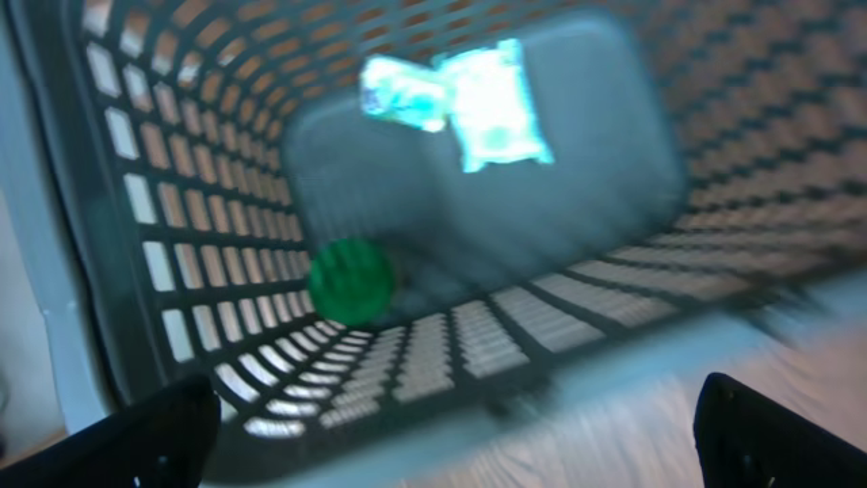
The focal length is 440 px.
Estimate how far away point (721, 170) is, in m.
0.367
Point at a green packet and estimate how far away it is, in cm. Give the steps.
Position in the image: (404, 88)
Endpoints: (360, 82), (447, 104)
Apparent size = sqrt((447 - 360)^2 + (104 - 82)^2) = 90 px
Actual size ≈ 7.8 cm
Distance from the camera = focal length * actual size / apparent size = 440 * 7.8 / 90 = 38.1 cm
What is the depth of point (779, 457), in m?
0.069
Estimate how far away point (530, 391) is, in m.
0.171
